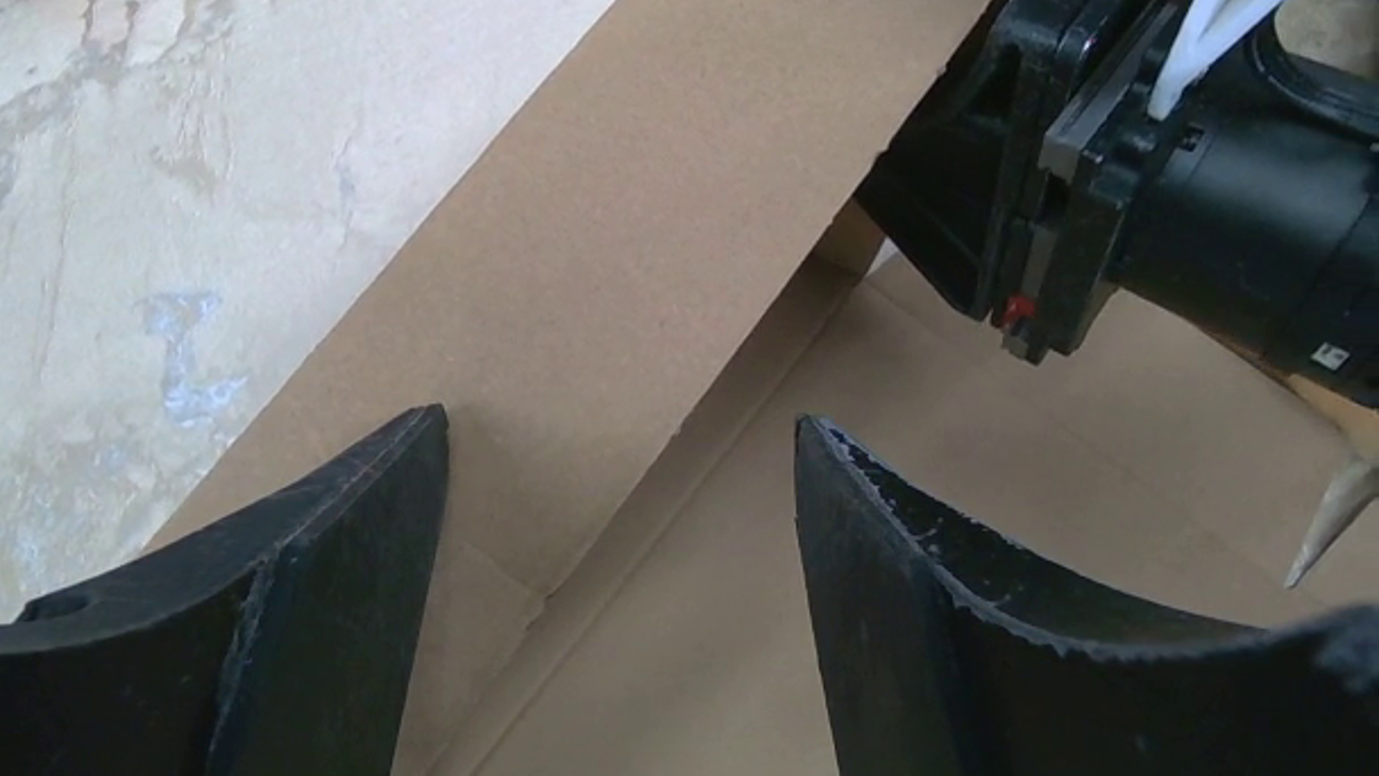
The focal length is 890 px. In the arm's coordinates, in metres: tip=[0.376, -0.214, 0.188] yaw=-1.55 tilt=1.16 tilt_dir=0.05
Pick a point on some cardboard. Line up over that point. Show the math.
Cardboard: pixel (586, 284)
Going straight down, the gripper lands at: (618, 432)
Error right in the picture ≈ -0.005 m
Error up in the picture ≈ 0.025 m
Picture right, in the arm's axes = (cos(yaw), sin(yaw)) = (cos(-1.55), sin(-1.55)) = (0.021, -1.000)
Picture up, in the arm's axes = (-sin(yaw), cos(yaw)) = (1.000, 0.021)
Move = error right · picture right + error up · picture up = -0.005 · (0.021, -1.000) + 0.025 · (1.000, 0.021) = (0.025, 0.006) m
Target = tip + move = (0.376, -0.214) + (0.025, 0.006) = (0.401, -0.208) m
Distance to move = √(0.025² + 0.006²) = 0.026 m
Lined up already (within 0.02 m)? 0.026 ≥ 0.02, so no
